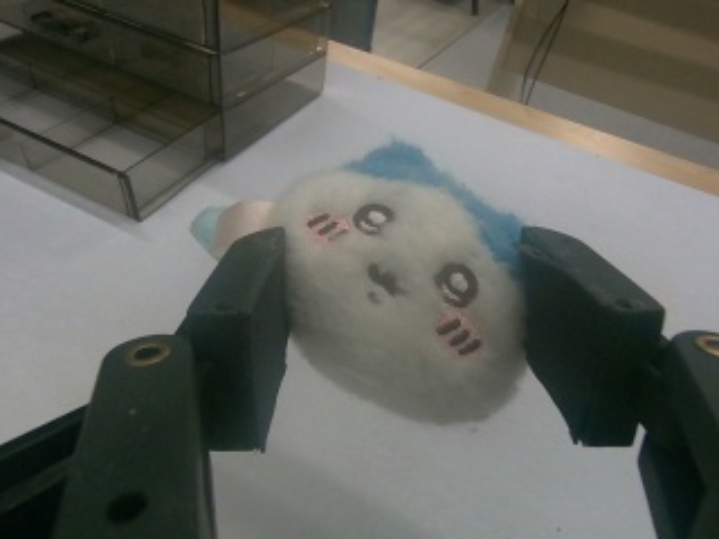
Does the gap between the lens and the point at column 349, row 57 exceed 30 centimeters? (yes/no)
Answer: yes
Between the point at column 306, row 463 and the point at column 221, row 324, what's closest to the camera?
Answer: the point at column 221, row 324
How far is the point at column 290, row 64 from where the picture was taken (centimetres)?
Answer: 34 centimeters
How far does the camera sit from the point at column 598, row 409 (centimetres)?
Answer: 8 centimeters
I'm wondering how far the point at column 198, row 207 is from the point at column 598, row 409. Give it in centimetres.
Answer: 25 centimeters
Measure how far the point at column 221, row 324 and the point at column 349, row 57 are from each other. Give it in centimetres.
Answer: 50 centimeters
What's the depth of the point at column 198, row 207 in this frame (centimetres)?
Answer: 28 centimeters
